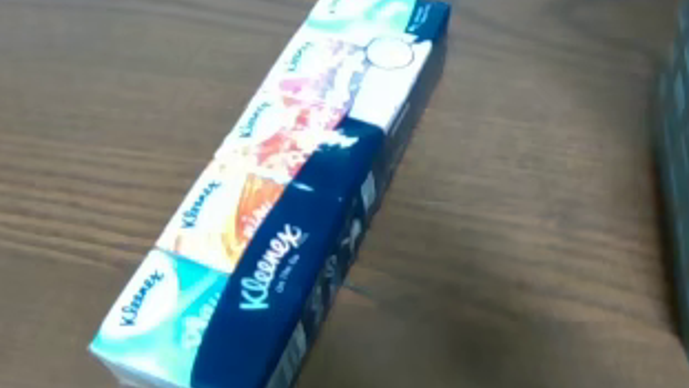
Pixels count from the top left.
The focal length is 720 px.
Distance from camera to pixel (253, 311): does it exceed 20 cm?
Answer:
yep
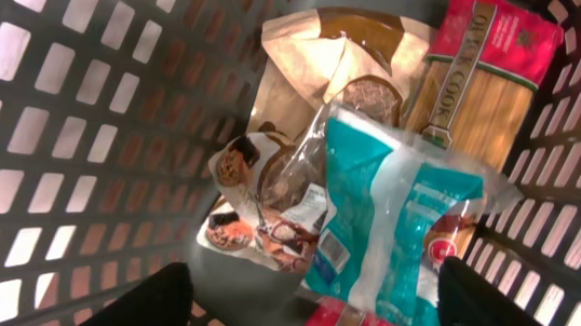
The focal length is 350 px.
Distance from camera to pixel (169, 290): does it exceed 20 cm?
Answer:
nope
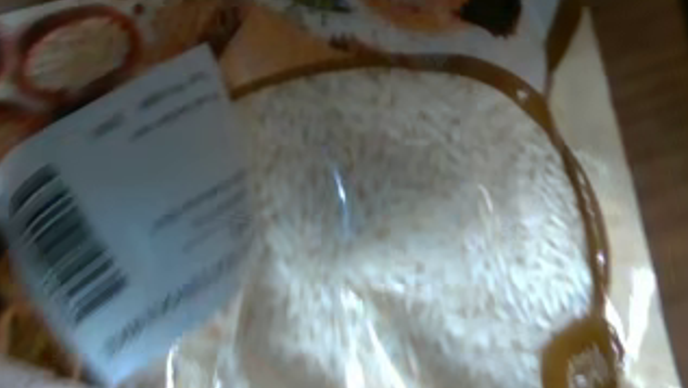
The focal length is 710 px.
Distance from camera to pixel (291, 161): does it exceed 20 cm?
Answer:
nope
